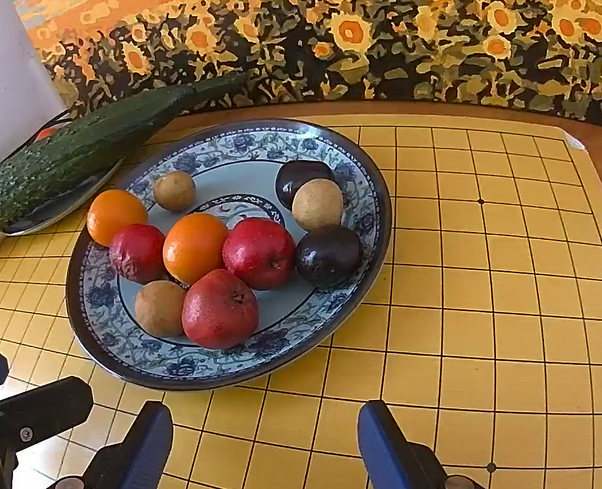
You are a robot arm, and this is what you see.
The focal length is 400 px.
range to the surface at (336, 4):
23.5 centimeters
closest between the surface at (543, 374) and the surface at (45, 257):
The surface at (543, 374)
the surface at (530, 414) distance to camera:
12.9 centimeters
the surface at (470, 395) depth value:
14.1 centimeters
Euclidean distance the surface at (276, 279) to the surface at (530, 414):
12.1 centimeters
